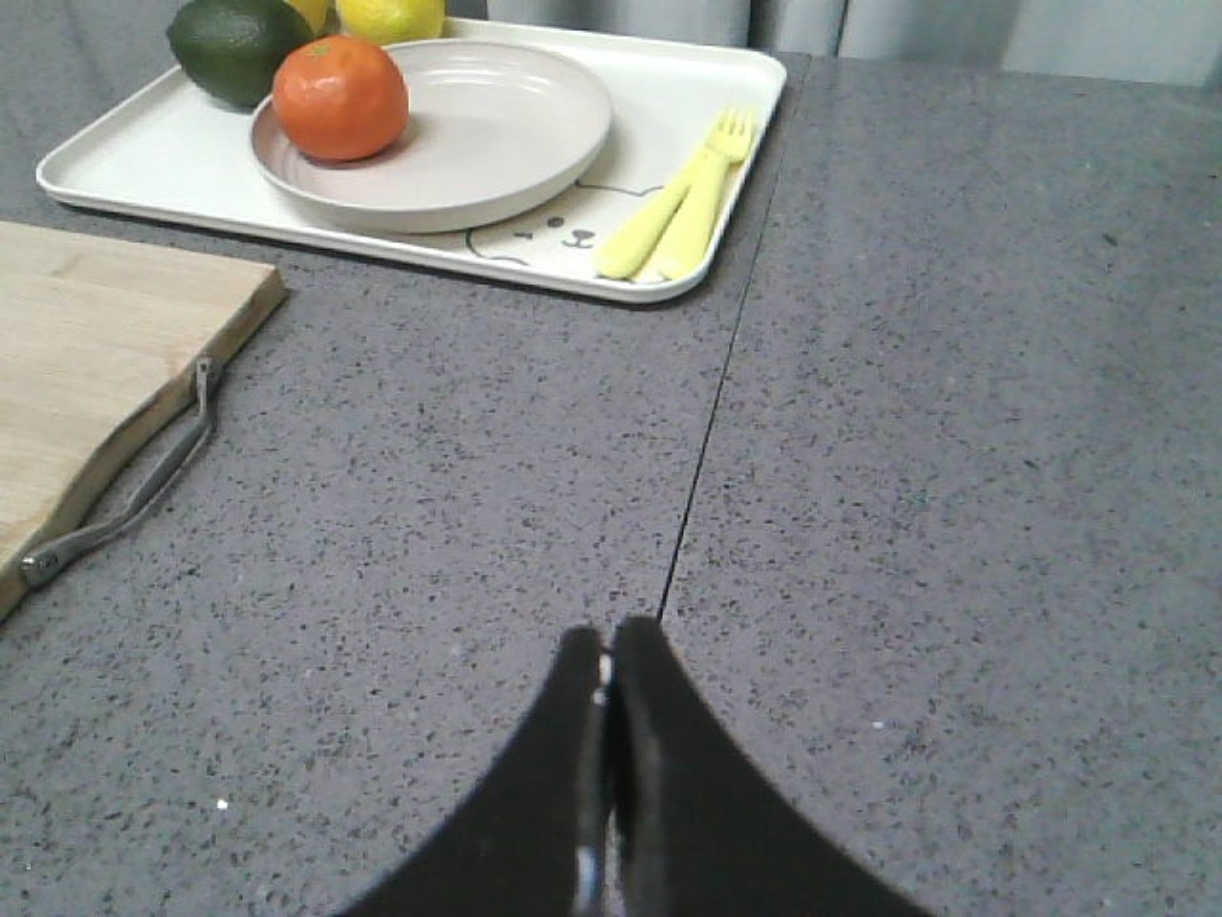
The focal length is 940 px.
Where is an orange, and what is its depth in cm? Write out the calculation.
Location: (337, 90)
Edge pixels: (284, 127), (398, 70)
Size in pixels = √((398 − 284)² + (127 − 70)²) = 127 px
Actual size ≈ 6.9 cm
Depth = focal length × actual size ÷ size in pixels = 940 × 6.9 ÷ 127 = 51.1 cm
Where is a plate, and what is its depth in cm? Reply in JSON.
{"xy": [510, 119], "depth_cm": 57.8}
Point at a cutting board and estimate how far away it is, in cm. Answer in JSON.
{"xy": [107, 319], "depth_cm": 42.1}
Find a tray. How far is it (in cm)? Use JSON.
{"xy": [167, 157], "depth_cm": 55.1}
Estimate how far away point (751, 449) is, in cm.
38.0
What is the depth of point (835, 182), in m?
0.524
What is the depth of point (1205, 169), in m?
0.527
